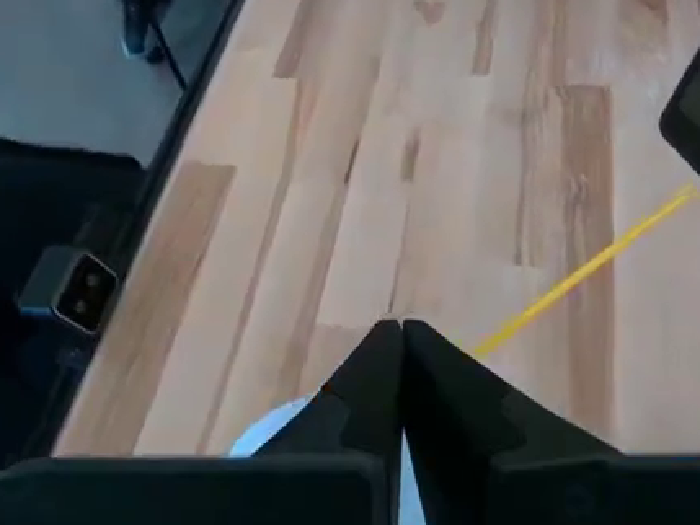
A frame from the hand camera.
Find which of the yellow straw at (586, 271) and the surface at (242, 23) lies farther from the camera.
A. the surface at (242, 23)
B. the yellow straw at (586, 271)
A.
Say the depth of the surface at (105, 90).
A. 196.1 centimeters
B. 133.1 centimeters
B.
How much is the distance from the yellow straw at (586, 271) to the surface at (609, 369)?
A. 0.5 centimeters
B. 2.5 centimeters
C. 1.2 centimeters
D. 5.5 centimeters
D.
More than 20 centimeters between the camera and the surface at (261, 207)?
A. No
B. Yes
B.
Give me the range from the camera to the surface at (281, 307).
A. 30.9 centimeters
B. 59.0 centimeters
A.
